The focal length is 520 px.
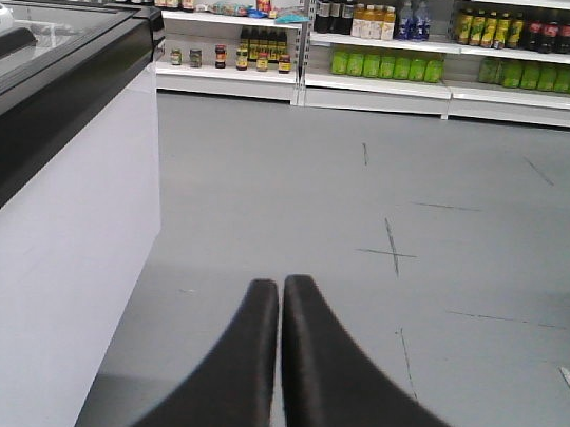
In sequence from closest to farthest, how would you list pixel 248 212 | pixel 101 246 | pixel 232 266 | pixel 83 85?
pixel 83 85 < pixel 101 246 < pixel 232 266 < pixel 248 212

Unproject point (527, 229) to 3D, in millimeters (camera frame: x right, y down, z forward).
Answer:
(948, 61, 2074)

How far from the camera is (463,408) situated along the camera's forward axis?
128.0cm

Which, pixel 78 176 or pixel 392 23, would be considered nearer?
pixel 78 176

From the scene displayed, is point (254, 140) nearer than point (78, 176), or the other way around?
point (78, 176)

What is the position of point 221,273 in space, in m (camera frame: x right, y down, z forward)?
(-0.200, 0.188, 1.645)

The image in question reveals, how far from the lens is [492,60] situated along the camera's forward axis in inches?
130.53

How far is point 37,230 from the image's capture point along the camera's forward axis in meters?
0.585

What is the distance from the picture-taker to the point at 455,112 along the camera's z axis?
3.189 m

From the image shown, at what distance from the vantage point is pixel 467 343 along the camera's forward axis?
1.474 meters

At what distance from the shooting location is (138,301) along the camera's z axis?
1.498m

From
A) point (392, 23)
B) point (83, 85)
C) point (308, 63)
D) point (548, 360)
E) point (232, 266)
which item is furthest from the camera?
point (308, 63)

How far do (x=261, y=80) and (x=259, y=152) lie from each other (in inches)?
31.67

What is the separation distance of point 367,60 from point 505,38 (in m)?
0.819

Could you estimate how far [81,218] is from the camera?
722mm

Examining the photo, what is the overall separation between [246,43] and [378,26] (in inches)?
32.58

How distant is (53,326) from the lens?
660 millimetres

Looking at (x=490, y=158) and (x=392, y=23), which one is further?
(x=392, y=23)

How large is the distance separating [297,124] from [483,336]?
1.689 metres

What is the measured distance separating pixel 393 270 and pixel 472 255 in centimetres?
32.9

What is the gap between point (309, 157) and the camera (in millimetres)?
2498

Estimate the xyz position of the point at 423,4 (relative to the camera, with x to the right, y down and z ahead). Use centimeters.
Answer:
(82.4, -124.3, 306.0)

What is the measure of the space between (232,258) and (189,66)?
1.880 m
